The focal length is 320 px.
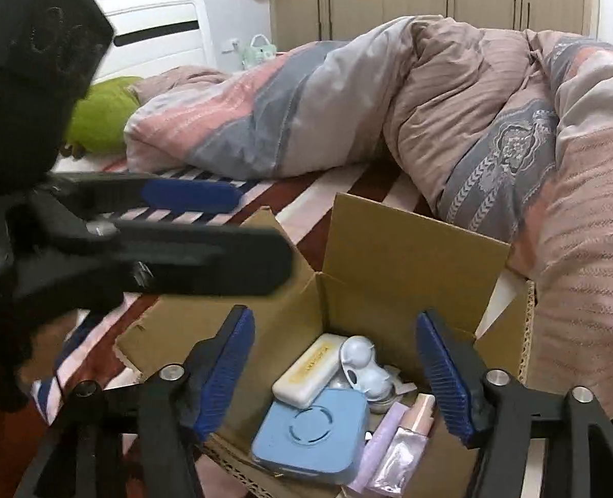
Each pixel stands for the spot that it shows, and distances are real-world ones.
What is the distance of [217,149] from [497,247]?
2.026ft

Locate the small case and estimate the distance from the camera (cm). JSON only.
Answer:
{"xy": [361, 365], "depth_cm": 26.6}

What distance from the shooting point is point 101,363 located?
1.062 ft

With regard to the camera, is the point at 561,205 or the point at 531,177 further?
the point at 531,177

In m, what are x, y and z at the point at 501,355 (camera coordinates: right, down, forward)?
(0.101, 0.058, 0.136)

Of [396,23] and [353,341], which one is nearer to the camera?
[353,341]

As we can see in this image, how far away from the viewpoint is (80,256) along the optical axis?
2.26 inches

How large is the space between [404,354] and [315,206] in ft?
1.168

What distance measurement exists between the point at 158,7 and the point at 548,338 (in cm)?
175.0

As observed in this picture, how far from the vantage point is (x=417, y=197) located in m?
0.558

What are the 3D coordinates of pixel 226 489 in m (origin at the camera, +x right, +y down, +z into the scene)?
(-0.077, 0.216, 0.216)

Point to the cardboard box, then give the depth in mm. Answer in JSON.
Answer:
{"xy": [414, 258], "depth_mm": 212}

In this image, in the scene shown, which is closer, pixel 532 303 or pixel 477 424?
pixel 477 424

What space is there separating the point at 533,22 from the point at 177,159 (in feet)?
6.438

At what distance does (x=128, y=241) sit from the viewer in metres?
0.065

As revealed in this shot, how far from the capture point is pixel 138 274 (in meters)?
0.064

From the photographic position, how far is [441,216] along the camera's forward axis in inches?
18.41

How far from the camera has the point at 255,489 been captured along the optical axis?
5.24 inches

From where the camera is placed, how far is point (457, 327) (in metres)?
0.205
